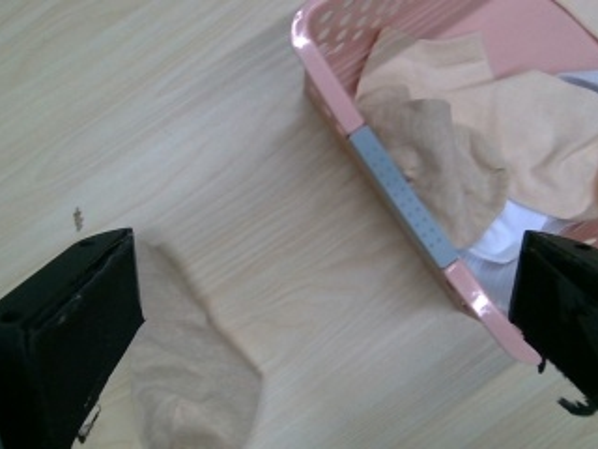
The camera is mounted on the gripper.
**Checking: how far is the basket near x=406, y=201 from my camera right now?**
About 7.8 inches.

**camera to the spot at pixel x=79, y=238 distance pls**
About 10.7 inches from the camera.

**The loose sock near x=191, y=375 — depth?**
It's roughly 10.7 inches from the lens.

